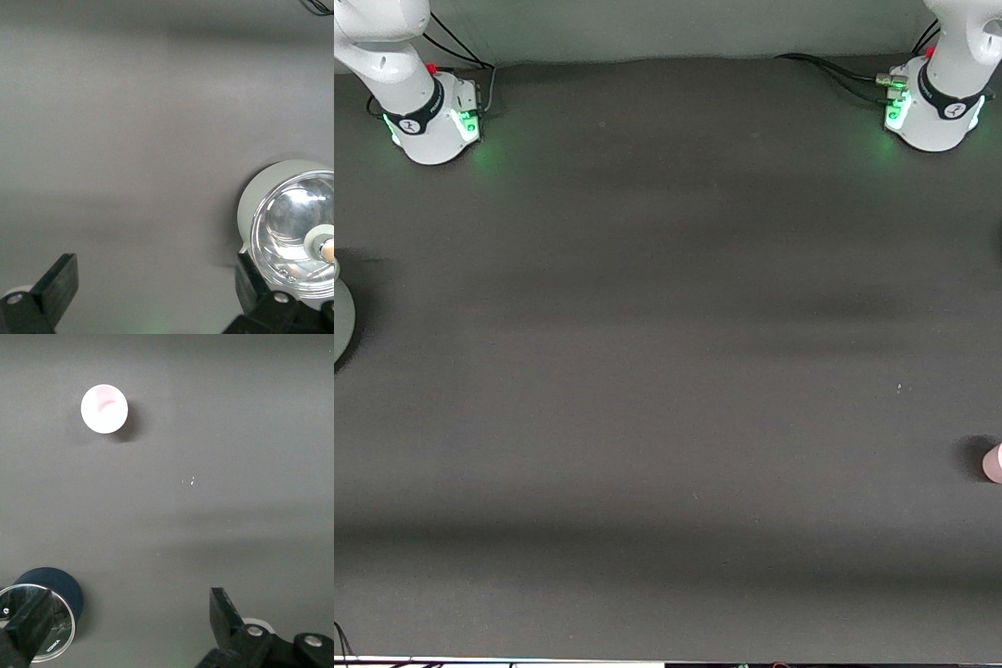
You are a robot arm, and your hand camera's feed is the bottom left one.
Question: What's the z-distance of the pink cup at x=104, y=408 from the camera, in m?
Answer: Roughly 0.443 metres.

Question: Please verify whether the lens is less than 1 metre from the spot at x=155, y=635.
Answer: Yes.

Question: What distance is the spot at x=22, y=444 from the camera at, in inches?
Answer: Roughly 20.1 inches.

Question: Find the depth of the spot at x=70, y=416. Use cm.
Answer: Roughly 50.7 centimetres.

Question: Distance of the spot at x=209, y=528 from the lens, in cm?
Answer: Roughly 56.7 centimetres.

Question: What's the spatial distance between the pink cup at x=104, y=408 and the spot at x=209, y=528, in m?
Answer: Roughly 0.312 metres.

